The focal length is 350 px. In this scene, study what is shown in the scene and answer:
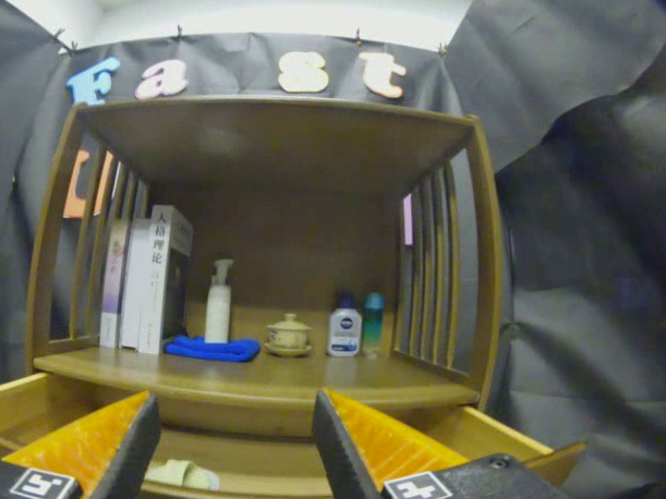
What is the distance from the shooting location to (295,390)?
0.371 meters

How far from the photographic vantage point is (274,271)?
27.22 inches

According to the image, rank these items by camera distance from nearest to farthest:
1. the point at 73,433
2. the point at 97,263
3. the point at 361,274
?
the point at 73,433, the point at 97,263, the point at 361,274

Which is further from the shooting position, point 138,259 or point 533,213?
point 533,213

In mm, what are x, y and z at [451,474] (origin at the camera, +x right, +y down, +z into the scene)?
(37, 66, 70)

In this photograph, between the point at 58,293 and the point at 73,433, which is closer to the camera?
the point at 73,433

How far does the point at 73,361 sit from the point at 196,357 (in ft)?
0.650

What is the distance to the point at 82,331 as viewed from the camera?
0.421 meters

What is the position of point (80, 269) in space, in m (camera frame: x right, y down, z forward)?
(-0.352, 0.032, 0.402)

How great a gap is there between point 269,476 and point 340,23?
6.912ft

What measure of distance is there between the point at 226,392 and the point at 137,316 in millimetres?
251

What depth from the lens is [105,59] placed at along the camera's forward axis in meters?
1.211

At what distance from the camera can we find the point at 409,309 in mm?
649

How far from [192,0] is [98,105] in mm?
2133

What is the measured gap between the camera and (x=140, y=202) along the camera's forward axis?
606 millimetres

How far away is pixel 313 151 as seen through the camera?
0.529 m

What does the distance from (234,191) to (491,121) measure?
3.074 feet

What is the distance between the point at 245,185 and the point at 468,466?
2.222 ft

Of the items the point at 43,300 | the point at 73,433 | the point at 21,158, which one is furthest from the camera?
the point at 21,158

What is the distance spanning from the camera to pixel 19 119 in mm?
859

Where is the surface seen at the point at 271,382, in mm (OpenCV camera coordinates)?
(-67, 186, 394)

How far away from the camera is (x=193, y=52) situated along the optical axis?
1274mm

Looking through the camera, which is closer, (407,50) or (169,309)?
(169,309)
